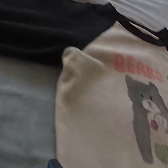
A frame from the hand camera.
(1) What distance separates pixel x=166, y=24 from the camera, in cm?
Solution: 58.8 cm
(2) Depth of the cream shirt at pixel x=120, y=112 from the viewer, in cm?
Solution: 27.3 cm
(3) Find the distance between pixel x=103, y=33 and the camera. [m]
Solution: 0.356 m
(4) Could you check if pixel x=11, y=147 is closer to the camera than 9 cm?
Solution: no
